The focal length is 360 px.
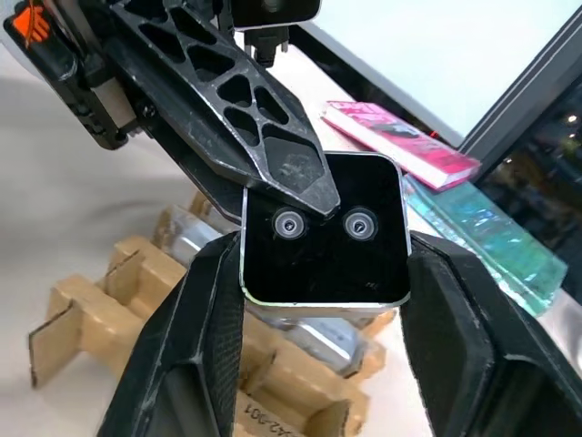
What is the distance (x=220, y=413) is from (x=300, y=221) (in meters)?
0.049

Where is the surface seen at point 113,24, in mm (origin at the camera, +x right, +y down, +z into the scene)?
(-44, -50, 92)

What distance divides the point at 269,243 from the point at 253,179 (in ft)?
0.056

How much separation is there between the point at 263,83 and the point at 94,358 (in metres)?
0.168

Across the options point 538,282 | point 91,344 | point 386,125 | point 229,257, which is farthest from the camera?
point 386,125

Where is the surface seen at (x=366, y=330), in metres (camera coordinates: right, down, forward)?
(0.055, 0.078, 0.243)

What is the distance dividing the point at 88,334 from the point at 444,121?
2.612ft

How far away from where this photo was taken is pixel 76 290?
0.540 ft

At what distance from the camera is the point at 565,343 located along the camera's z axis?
42.5 cm

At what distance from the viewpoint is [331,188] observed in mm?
96

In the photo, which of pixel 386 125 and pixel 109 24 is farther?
pixel 386 125

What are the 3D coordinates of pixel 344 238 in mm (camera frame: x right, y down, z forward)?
(16, 6, 96)

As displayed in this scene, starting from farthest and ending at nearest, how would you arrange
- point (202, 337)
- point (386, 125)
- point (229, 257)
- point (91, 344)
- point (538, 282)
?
1. point (386, 125)
2. point (538, 282)
3. point (91, 344)
4. point (229, 257)
5. point (202, 337)

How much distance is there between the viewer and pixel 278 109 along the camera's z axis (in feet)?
0.313

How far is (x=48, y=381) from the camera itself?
17.1cm

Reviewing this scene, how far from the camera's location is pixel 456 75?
75.0 cm

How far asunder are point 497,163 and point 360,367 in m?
0.696

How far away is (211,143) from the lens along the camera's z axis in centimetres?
8.8

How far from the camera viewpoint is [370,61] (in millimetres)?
849

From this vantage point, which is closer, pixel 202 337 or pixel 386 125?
pixel 202 337

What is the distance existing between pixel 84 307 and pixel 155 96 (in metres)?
0.118

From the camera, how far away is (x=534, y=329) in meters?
0.062

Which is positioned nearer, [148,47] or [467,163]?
[148,47]
